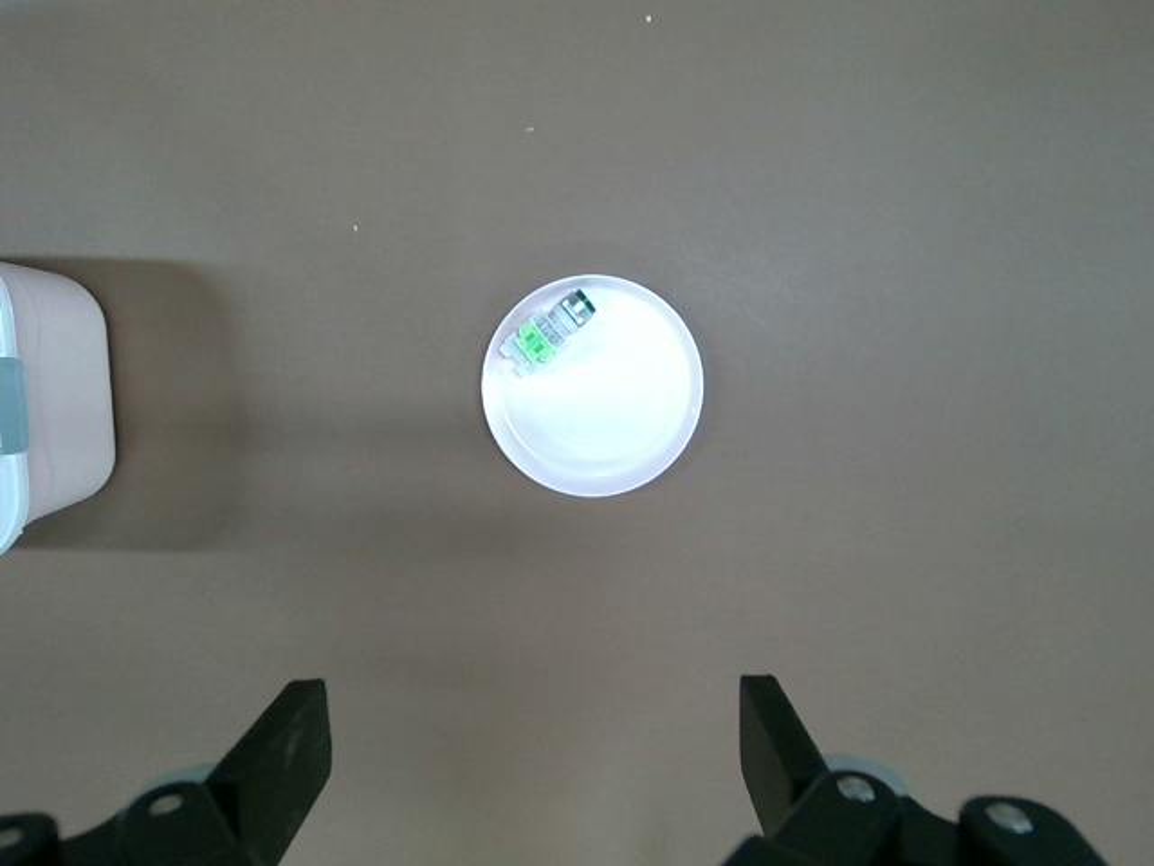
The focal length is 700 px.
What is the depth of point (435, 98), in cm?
57.0
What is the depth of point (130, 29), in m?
0.569
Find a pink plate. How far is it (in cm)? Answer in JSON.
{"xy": [622, 444], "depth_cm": 60.0}
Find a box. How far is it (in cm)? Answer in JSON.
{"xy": [49, 406], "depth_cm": 51.3}
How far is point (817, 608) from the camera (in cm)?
61.7
